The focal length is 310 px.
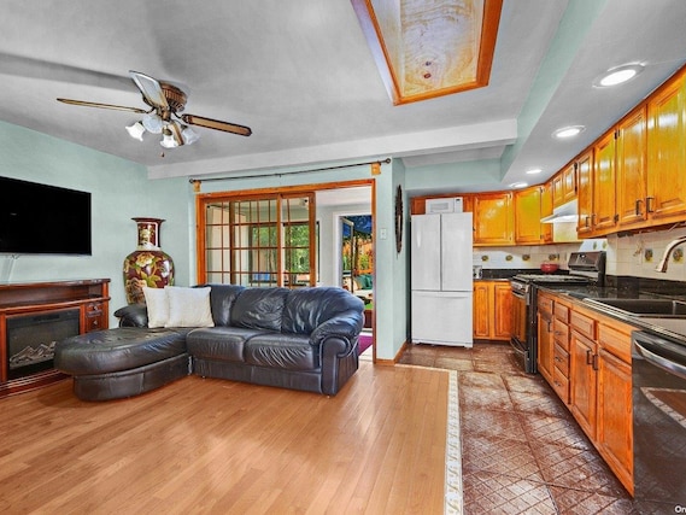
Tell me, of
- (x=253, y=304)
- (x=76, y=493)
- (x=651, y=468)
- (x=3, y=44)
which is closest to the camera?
(x=651, y=468)

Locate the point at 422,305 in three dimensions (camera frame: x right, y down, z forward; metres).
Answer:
(1.11, 0.67, 4.21)

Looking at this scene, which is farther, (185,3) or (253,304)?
(253,304)

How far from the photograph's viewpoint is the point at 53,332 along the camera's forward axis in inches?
122

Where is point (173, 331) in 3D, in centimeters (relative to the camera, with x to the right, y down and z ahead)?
(-170, 74, 309)

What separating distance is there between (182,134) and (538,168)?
11.8ft

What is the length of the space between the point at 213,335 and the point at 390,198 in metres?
2.34

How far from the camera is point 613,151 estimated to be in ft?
7.48

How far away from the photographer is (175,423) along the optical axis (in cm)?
222

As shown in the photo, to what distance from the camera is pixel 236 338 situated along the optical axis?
113 inches

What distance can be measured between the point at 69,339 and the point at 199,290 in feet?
3.84

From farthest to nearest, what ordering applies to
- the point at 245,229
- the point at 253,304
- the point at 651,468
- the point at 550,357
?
the point at 245,229, the point at 253,304, the point at 550,357, the point at 651,468

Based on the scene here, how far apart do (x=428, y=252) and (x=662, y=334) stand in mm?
3043

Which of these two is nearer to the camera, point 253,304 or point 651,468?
point 651,468

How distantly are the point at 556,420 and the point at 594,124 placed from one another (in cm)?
222

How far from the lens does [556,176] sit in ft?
11.9

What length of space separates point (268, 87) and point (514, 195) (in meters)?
3.63

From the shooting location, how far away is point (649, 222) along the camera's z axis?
189 cm

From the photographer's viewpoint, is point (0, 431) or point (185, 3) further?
point (0, 431)

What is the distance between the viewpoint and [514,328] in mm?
3754

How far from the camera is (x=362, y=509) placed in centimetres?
144

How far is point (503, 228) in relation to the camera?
439 centimetres

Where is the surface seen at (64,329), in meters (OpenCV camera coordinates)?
(-2.86, 0.75, 3.19)
